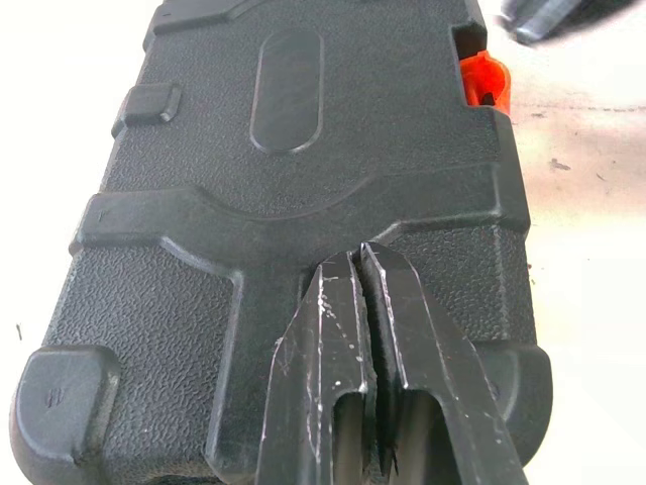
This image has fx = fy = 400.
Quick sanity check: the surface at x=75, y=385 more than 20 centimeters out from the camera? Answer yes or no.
no
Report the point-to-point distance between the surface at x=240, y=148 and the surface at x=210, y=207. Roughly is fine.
Measured point to point, the surface at x=240, y=148 and the surface at x=210, y=207 are 2 centimeters apart.
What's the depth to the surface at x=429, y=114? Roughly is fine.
The surface at x=429, y=114 appears at a camera distance of 12 centimeters.
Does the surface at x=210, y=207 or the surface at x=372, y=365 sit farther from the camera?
Comparing the surface at x=372, y=365 and the surface at x=210, y=207, the more distant object is the surface at x=210, y=207.
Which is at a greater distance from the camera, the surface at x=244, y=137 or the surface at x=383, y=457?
Of the two, the surface at x=244, y=137 and the surface at x=383, y=457, the farther is the surface at x=244, y=137.
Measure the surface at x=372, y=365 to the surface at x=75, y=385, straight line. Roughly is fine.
The distance from the surface at x=372, y=365 to the surface at x=75, y=385 is 7 centimeters.
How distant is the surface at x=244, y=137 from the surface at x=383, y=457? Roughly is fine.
A straight line from the surface at x=383, y=457 to the surface at x=244, y=137 would be 10 centimeters long.
